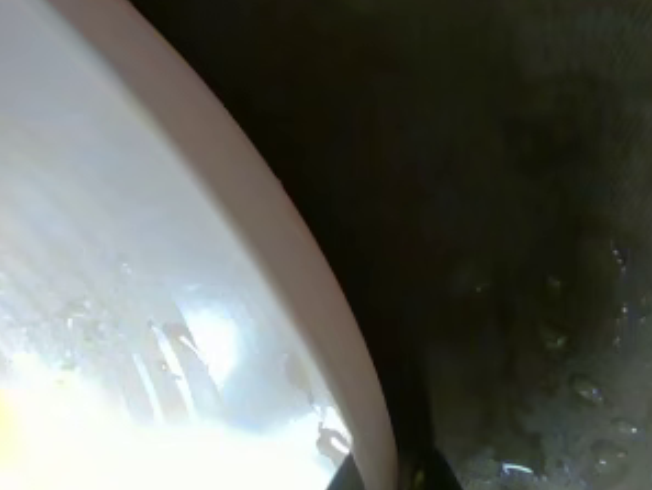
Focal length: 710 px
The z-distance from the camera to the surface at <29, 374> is 0.132 m.
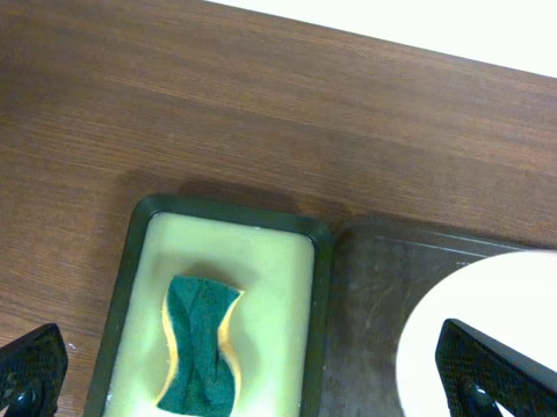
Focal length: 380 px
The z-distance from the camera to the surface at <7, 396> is 0.070 m.
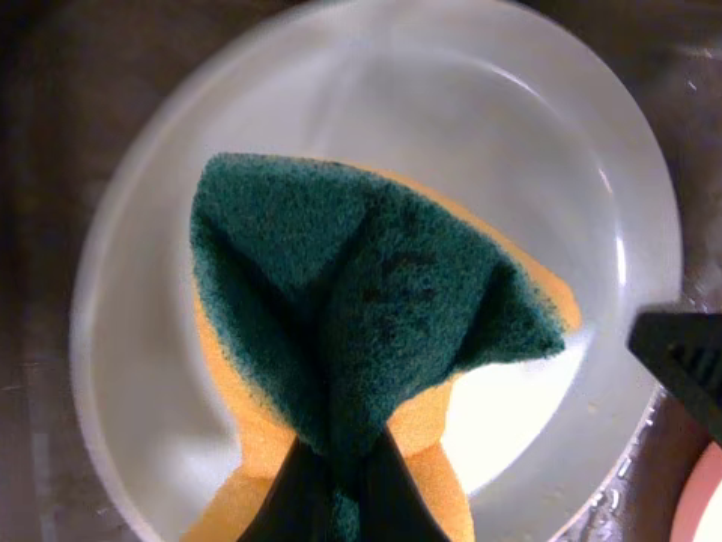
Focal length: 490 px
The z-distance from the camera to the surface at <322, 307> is 0.087 m.
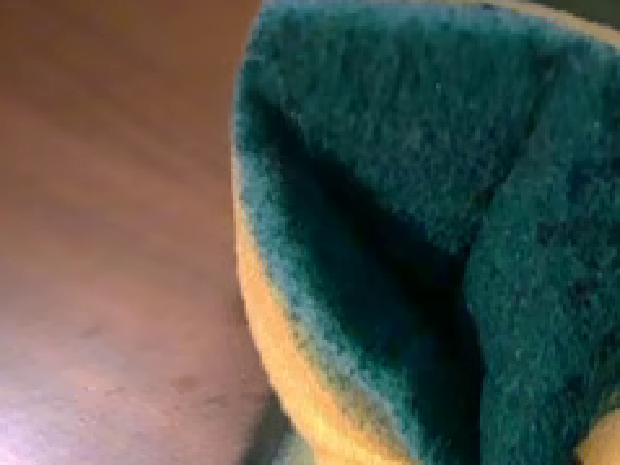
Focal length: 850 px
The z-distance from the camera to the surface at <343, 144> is 0.090 m.
